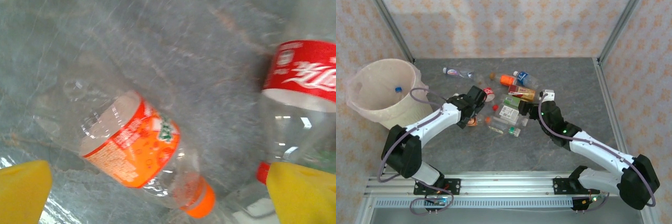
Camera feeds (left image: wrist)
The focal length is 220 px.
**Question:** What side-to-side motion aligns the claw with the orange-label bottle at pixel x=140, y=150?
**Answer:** left 0.012 metres

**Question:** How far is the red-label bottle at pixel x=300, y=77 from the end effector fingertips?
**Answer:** 0.148 metres

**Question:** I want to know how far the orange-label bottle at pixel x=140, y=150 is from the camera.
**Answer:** 0.135 metres

